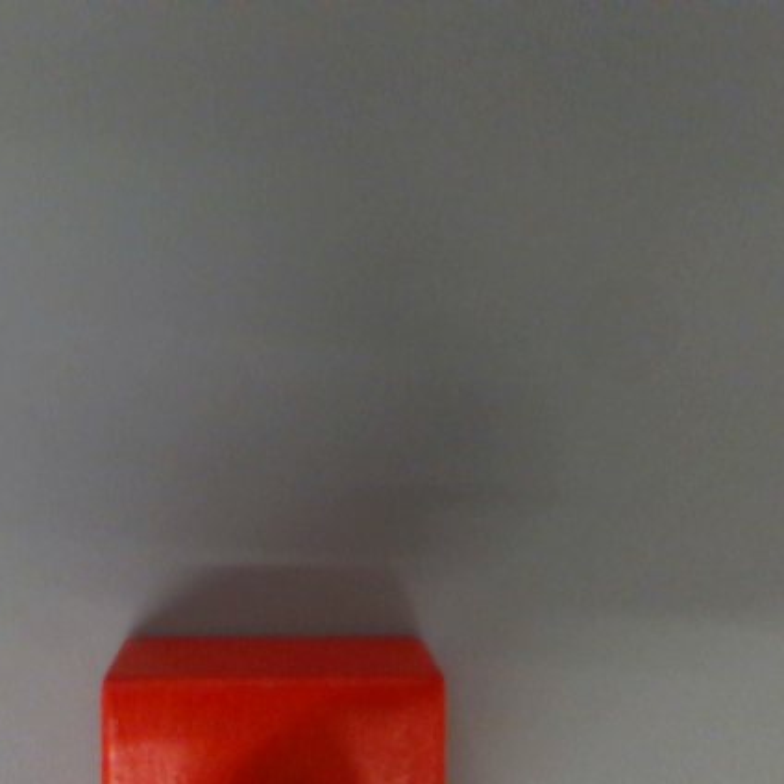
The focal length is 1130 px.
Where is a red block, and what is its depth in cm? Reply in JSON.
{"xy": [272, 722], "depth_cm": 14.2}
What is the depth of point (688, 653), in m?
0.162
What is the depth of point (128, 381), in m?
0.158
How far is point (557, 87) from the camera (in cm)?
15.5
